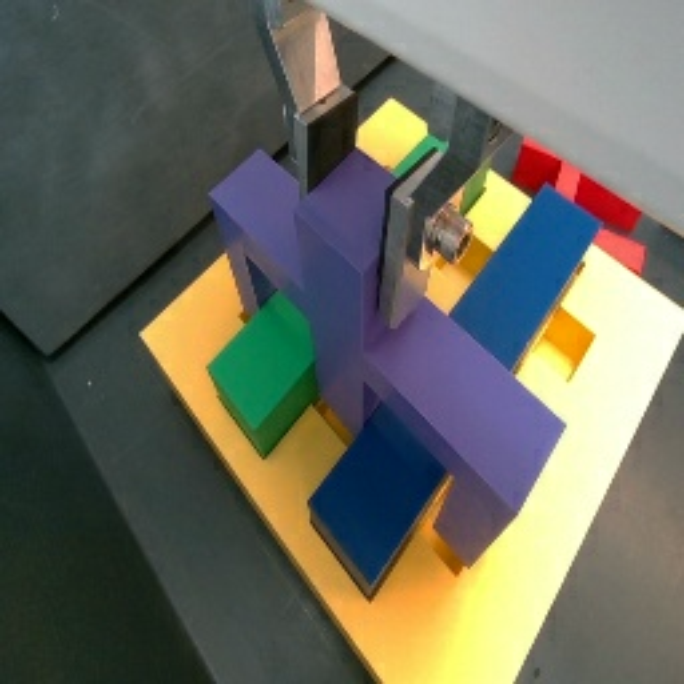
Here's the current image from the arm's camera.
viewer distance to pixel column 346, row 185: 138 mm.
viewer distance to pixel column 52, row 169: 290 mm.
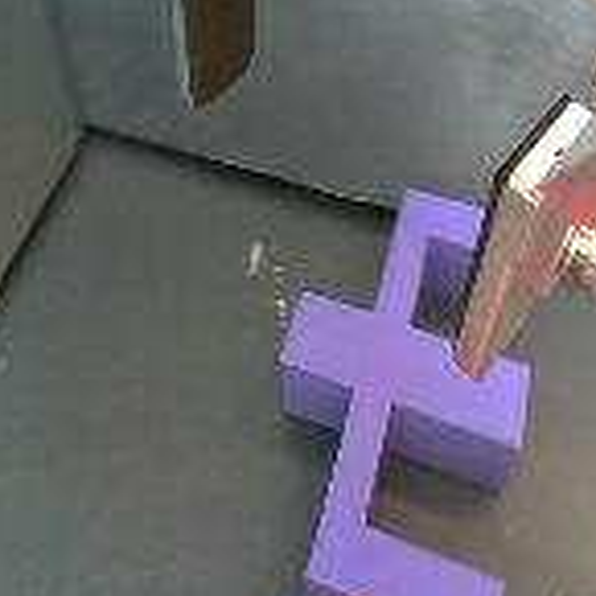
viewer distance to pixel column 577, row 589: 253 mm.
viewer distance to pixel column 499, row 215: 124 mm.
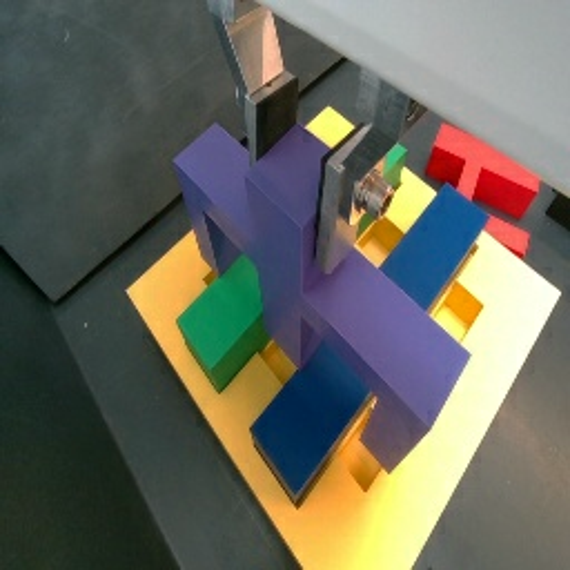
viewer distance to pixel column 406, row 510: 198 mm.
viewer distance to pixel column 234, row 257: 237 mm.
